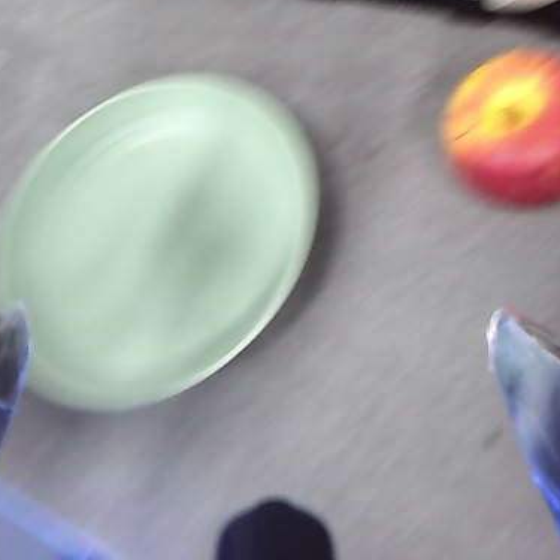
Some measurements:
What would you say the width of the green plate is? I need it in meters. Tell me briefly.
That'd be about 0.203m.
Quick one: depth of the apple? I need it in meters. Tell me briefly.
Roughly 0.311m.
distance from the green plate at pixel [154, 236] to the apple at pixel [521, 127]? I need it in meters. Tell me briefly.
Around 0.223m, point to point.
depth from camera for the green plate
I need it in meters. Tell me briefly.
About 0.419m from the camera.
